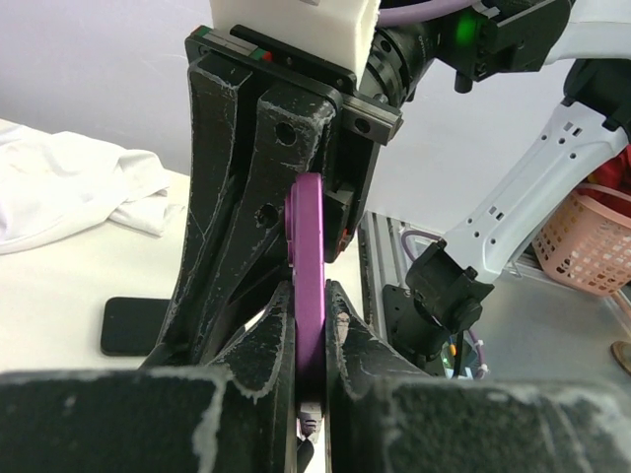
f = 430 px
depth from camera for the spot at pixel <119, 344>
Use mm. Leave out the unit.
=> 416
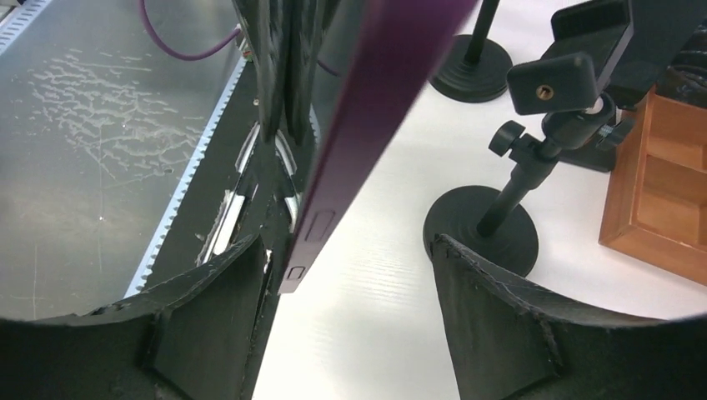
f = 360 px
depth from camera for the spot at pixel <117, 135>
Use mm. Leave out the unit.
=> 434
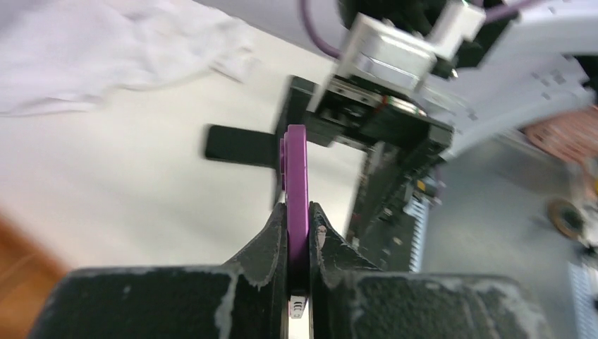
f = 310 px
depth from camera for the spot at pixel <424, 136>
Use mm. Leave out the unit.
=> 240
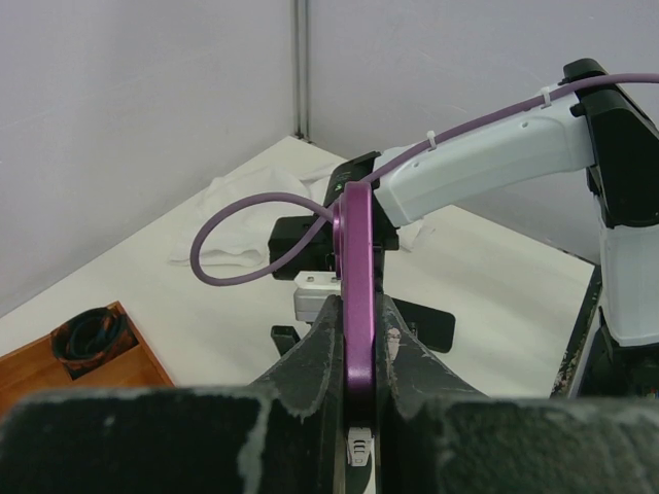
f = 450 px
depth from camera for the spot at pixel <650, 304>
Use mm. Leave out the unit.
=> 434
